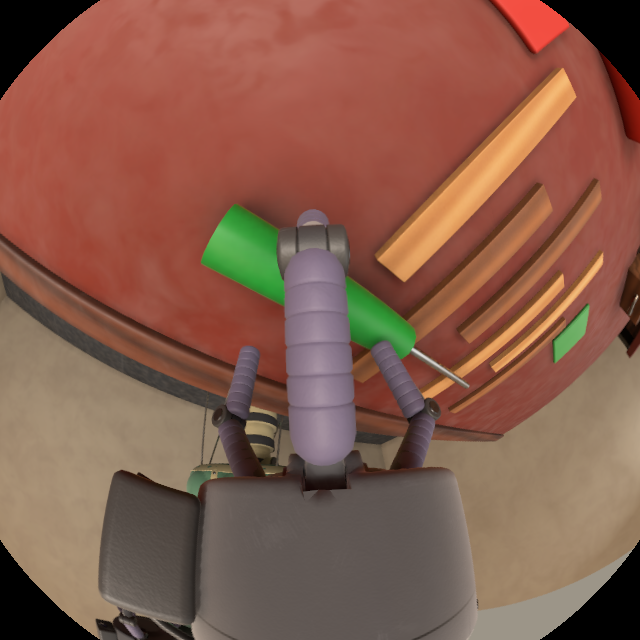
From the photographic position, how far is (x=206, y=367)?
18.7 cm

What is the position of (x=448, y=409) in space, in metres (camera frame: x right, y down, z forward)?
(0.216, 0.151, 0.334)

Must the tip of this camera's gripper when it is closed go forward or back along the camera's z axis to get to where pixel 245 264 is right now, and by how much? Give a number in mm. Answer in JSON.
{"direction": "back", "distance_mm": 32}

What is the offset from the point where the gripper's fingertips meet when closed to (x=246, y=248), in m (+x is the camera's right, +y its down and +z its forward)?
(-0.032, -0.031, -0.035)

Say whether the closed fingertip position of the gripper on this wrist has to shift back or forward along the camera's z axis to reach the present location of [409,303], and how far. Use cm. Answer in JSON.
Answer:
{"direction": "forward", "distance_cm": 3.9}

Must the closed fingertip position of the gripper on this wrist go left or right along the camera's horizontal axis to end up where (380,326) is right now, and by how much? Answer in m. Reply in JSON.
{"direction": "right", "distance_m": 0.037}

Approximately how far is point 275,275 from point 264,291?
12mm

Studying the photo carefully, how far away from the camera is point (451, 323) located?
0.192 m

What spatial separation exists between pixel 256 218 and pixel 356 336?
0.086 metres

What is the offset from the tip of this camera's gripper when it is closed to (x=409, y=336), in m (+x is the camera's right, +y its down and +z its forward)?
(0.061, 0.012, 0.018)

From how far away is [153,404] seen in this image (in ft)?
4.511

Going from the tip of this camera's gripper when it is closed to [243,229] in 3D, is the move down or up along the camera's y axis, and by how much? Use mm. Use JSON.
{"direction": "up", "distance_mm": 40}

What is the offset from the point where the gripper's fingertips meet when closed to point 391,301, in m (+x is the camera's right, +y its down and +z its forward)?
(0.054, -0.013, 0.036)

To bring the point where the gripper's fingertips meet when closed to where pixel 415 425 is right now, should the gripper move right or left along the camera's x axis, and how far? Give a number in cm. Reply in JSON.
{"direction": "right", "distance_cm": 4.9}

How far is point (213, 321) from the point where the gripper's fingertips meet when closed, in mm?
87

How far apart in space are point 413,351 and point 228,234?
0.150 m

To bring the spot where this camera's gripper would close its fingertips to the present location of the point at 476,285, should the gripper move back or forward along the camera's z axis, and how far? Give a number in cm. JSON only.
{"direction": "forward", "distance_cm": 2.0}

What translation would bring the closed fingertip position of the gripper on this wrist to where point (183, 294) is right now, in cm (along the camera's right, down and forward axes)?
(-9.7, -1.7, 1.4)

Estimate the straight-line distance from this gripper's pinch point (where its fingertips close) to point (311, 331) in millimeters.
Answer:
90

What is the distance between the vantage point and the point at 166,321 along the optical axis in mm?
161
